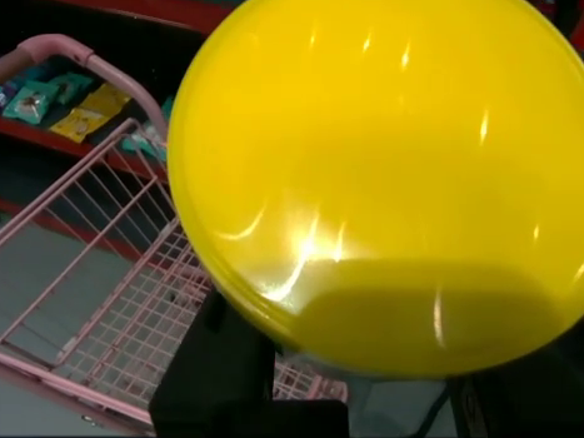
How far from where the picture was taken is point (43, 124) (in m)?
1.09

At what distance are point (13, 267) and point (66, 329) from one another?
1.151ft

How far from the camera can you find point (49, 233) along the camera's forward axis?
1.57 metres

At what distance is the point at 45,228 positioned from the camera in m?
1.57

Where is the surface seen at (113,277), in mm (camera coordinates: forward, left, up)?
(1432, 611, -200)

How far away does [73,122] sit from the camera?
3.555ft

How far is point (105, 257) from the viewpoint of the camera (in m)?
1.49

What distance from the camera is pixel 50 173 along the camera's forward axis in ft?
5.04

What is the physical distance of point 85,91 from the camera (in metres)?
1.16

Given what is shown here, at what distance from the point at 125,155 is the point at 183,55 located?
290 mm

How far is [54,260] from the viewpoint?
1.49 m

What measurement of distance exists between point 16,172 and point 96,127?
0.72 metres

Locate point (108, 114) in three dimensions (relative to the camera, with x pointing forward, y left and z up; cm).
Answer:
(109.7, 47.9, 27.2)

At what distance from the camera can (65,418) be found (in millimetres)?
1188

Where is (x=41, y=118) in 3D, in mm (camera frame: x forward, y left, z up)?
(1088, 641, 258)
